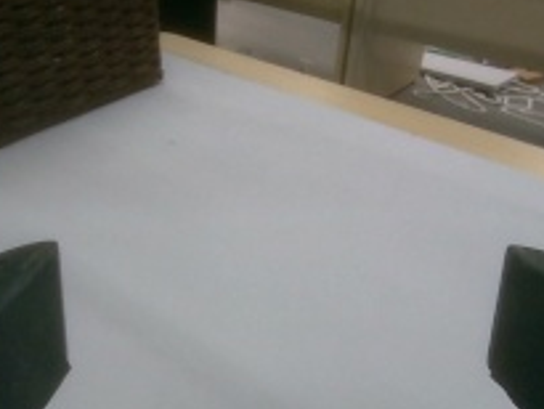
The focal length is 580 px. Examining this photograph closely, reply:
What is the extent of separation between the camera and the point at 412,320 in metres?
0.301

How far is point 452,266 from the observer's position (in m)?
0.340

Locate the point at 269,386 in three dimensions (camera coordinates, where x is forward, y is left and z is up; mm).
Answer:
(258, 2, -82)

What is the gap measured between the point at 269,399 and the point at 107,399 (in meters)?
0.071

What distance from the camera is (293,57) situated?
2.283 meters

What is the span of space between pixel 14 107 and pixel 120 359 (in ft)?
0.811

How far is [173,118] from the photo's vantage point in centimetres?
47.9

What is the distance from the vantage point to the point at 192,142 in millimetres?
448

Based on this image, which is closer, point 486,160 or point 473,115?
point 486,160

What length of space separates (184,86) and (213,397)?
34.9 centimetres

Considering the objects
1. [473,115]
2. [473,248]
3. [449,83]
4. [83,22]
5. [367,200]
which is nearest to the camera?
[473,248]

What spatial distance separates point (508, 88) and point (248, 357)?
229.1 centimetres

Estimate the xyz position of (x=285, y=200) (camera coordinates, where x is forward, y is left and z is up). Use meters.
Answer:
(0.387, -0.008, 0.002)

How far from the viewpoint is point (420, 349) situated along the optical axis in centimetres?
28.4

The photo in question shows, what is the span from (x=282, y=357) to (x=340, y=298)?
54 mm

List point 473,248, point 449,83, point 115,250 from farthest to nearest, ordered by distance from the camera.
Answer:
point 449,83 → point 473,248 → point 115,250

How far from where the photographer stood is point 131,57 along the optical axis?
19.64 inches

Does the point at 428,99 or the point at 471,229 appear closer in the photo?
the point at 471,229

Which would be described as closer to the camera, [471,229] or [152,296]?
[152,296]

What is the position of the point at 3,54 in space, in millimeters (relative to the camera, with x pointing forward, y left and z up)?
(403, 192, 107)

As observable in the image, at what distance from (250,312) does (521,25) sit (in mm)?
1493

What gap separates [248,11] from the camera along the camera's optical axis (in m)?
2.302

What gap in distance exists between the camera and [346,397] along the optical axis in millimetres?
256
